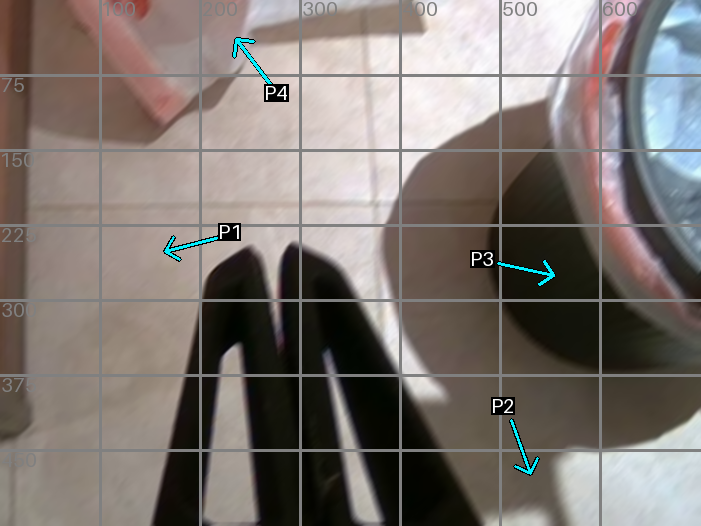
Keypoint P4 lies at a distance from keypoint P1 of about one hundred eighty-six millimetres.
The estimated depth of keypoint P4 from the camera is six hundred seventy millimetres.
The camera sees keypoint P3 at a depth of six hundred thirty-seven millimetres.
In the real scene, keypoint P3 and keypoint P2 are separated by one hundred eighty-three millimetres, point to point.
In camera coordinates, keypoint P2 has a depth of seven hundred eighteen millimetres.
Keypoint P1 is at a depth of seven hundred sixteen millimetres.
